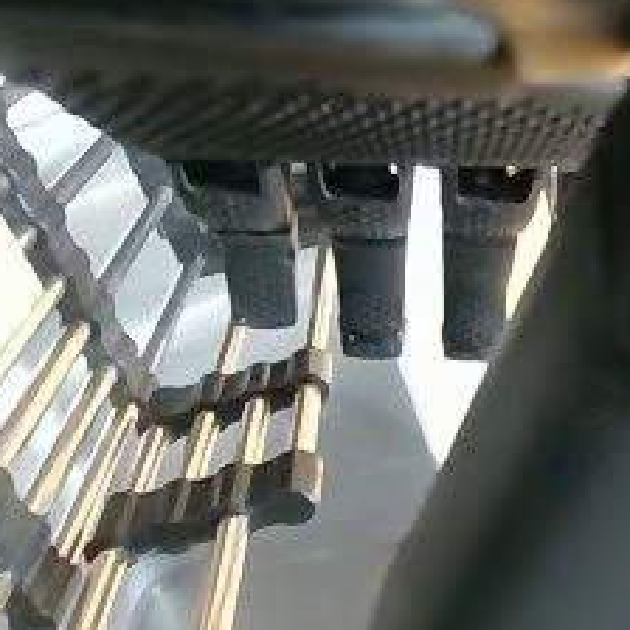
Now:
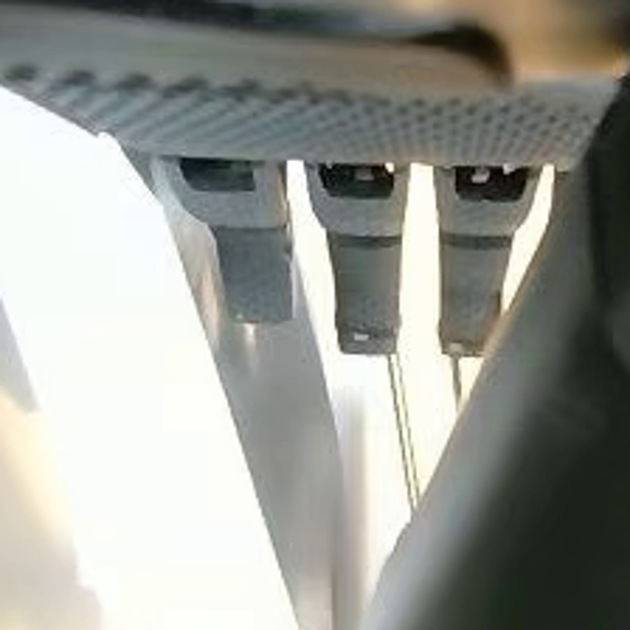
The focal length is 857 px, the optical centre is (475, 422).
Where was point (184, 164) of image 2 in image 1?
on the gripper
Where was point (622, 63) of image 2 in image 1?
on the gripper
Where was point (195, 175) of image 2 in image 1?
on the gripper
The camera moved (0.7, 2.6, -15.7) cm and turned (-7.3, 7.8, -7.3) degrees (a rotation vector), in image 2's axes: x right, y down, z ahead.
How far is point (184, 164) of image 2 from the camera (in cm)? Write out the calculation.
In image 1: it moves with the camera, so can't triangulate
Depth by eye: about 11.4 cm
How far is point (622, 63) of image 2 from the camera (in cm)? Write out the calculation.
In image 1: it moves with the camera, so can't triangulate
Depth by eye: about 5.8 cm
